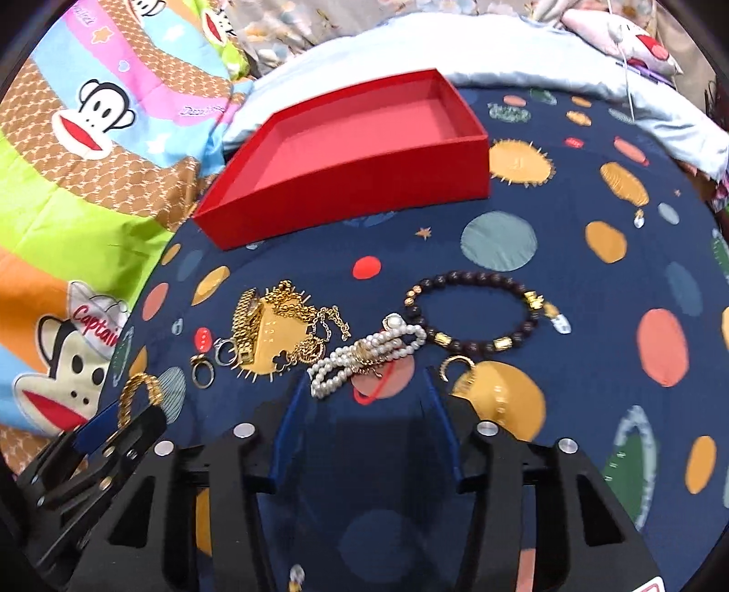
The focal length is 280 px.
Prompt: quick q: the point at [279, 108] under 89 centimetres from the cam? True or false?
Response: True

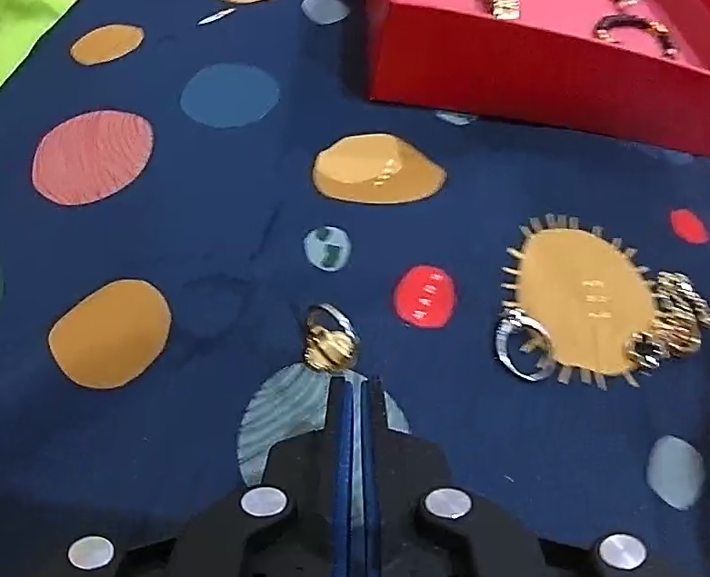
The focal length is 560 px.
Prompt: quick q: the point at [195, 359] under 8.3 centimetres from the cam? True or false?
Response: False

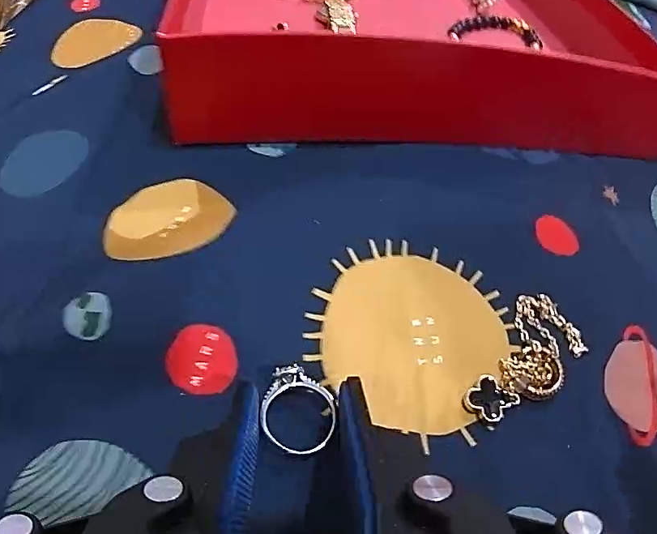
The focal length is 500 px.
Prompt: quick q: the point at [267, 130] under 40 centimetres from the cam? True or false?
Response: True

